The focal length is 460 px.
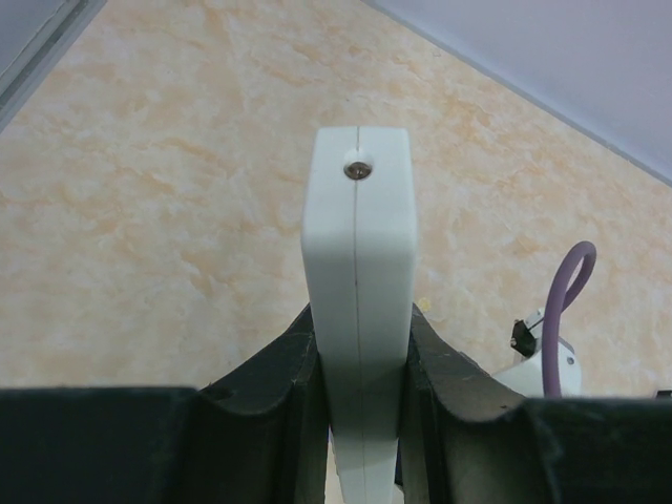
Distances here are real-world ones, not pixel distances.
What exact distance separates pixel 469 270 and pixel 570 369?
0.22m

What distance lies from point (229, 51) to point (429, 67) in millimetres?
276

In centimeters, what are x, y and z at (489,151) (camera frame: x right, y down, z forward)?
(21.3, -13.9, 61.6)

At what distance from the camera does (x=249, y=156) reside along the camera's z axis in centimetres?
49.1

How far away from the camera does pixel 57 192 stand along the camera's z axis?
41.7 centimetres

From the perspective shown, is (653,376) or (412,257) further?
(653,376)

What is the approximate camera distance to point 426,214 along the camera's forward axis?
54.4cm

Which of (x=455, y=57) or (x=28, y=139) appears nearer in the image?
(x=28, y=139)

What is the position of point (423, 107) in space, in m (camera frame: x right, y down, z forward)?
(0.118, -0.193, 0.600)

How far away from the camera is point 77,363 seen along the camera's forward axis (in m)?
0.38

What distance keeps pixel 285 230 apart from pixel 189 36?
0.25 metres

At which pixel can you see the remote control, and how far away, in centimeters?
(358,242), 7.5 centimeters

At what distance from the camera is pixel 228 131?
49.2cm

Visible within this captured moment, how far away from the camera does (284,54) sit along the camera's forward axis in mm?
551

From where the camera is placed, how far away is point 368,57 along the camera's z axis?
1.954ft

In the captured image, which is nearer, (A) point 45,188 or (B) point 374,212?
(B) point 374,212

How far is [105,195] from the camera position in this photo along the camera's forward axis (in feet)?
1.41

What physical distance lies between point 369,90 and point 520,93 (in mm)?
286
